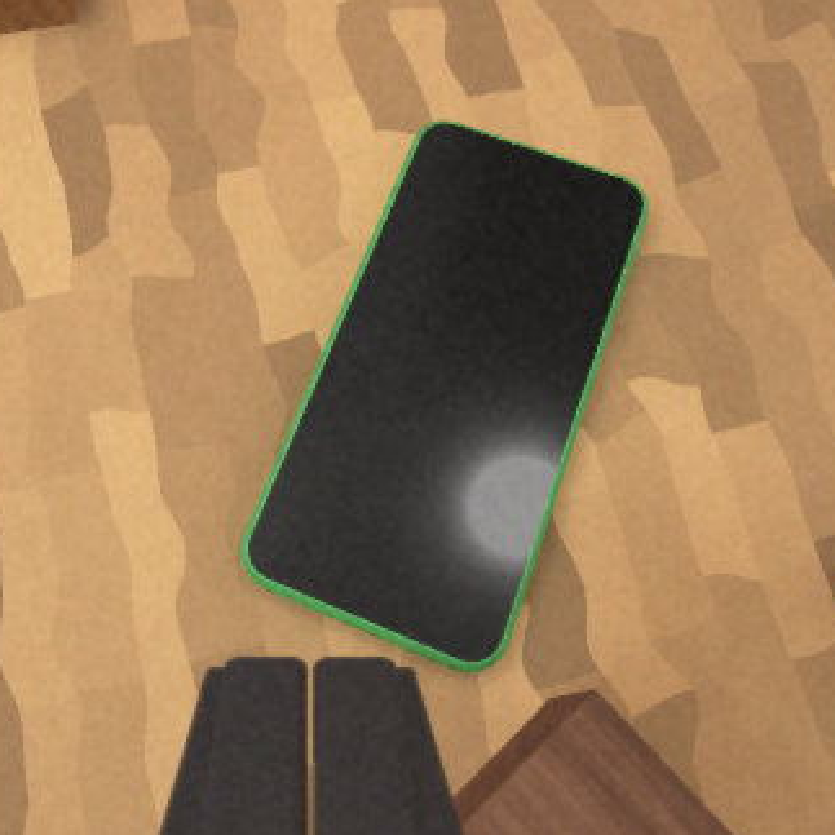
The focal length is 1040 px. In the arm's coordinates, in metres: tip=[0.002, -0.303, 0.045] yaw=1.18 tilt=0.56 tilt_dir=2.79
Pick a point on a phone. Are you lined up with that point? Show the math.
Phone: pixel (448, 396)
Spot straight below the gripper: (325, 745)
Gap right in the image ≈ 0.034 m
Gap up in the image ≈ 0.085 m
Image right, in the arm's axes = (cos(yaw), sin(yaw)) = (cos(1.18), sin(1.18)) = (0.381, 0.925)
Image up, in the arm's axes = (-sin(yaw), cos(yaw)) = (-0.925, 0.381)
Move = gap right * image right + gap up * image up = 0.034 * (0.381, 0.925) + 0.085 * (-0.925, 0.381) = (-0.066, 0.064) m
New position = tip + move = (0.002, -0.303) + (-0.066, 0.064) = (-0.064, -0.239) m
Length of the move = sqrt((-0.066)^2 + 0.064^2) = 0.092 m
Lined up (within 0.02 m)? 0.092 >= 0.02, so no
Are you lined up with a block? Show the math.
Block: pixel (603, 833)
Spot straight below the gripper: (325, 745)
Gap right in the image ≈ 0.054 m
Gap up in the image ≈ -0.016 m
Image right, in the arm's axes = (cos(yaw), sin(yaw)) = (cos(1.18), sin(1.18)) = (0.381, 0.925)
Image up, in the arm's axes = (-sin(yaw), cos(yaw)) = (-0.925, 0.381)
Move = gap right * image right + gap up * image up = 0.054 * (0.381, 0.925) + (-0.016) * (-0.925, 0.381) = (0.035, 0.044) m
New position = tip + move = (0.002, -0.303) + (0.035, 0.044) = (0.037, -0.259) m
Length of the move = sqrt(0.035^2 + 0.044^2) = 0.056 m
Lined up (within 0.02 m)? 0.056 >= 0.02, so no
